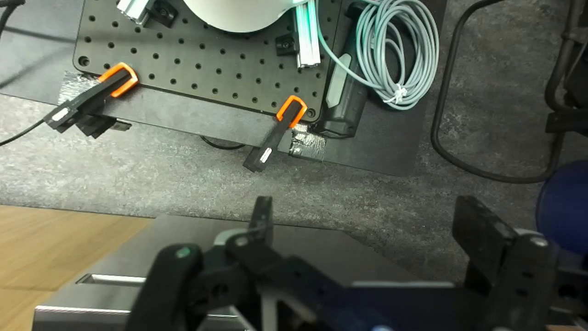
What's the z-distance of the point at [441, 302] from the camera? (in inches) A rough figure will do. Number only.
4
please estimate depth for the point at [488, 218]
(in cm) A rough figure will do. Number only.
13
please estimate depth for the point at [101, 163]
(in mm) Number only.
1122
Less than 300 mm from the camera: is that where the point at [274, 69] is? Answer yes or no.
No
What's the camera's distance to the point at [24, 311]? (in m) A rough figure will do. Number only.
0.43
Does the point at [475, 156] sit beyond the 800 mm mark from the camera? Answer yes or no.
Yes
